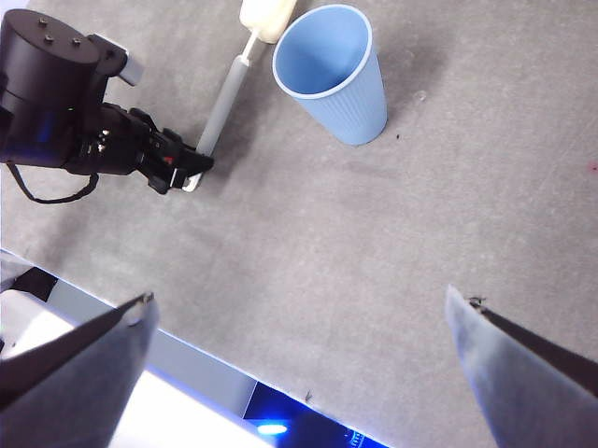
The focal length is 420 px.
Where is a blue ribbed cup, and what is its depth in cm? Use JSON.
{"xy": [324, 64], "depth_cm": 37.5}
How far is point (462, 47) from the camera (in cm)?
39.5
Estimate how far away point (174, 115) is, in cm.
52.2
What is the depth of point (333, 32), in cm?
34.9
